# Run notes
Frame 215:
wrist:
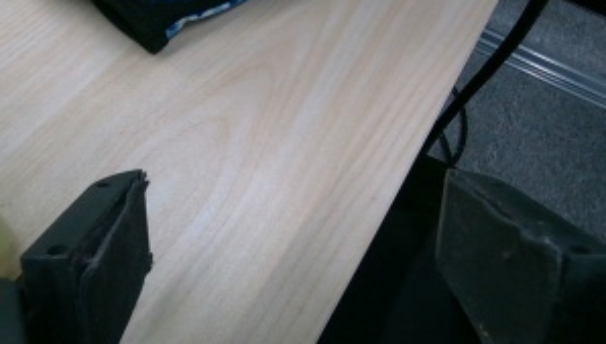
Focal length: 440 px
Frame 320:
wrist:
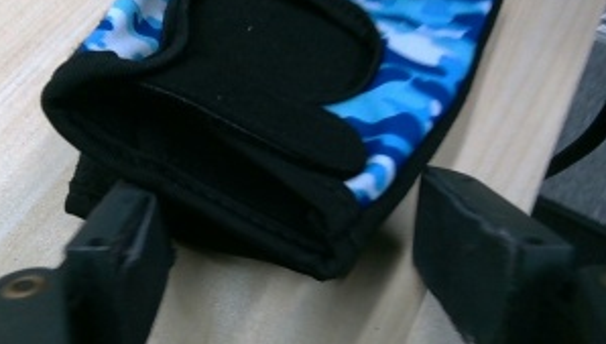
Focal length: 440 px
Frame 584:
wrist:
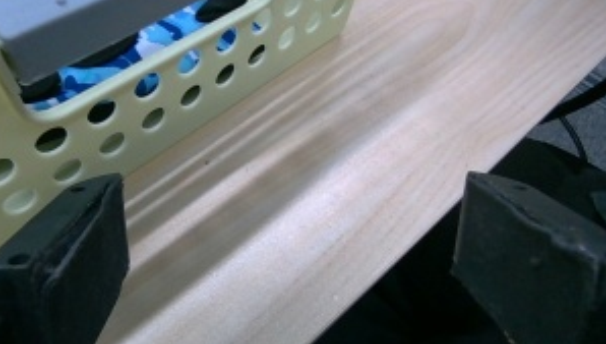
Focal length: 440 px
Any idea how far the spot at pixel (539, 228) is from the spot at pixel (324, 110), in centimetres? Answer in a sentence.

I get 11.1 centimeters.

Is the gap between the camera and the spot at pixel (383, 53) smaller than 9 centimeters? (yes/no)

No

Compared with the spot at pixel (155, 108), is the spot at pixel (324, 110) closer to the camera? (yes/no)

No

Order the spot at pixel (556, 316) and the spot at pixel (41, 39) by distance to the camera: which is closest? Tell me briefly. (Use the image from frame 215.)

Should be the spot at pixel (556, 316).

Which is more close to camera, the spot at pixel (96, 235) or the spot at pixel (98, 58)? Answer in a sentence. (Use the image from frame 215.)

The spot at pixel (96, 235) is in front.

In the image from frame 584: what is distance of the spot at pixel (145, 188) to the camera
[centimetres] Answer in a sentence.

I'd estimate 14.6 centimeters.

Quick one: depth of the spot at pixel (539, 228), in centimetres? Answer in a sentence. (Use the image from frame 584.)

The spot at pixel (539, 228) sits about 7.6 centimeters away.

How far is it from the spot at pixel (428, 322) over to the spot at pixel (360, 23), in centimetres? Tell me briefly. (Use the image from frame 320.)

About 7.7 centimeters.

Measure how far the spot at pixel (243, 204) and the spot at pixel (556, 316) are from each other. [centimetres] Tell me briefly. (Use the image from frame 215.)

Just about 8.9 centimeters.

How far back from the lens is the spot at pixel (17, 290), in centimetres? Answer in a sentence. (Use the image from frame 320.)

It's about 5.7 centimeters away.

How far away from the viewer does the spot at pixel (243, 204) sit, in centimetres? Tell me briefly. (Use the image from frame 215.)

Depth: 13.7 centimeters.

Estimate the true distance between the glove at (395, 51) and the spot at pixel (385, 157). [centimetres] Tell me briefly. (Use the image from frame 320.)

Best guess: 3.8 centimeters.

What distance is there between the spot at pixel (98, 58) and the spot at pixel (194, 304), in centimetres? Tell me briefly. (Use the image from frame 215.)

About 9.7 centimeters.

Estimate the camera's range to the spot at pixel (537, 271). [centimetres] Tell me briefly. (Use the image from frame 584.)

7.8 centimeters from the camera.

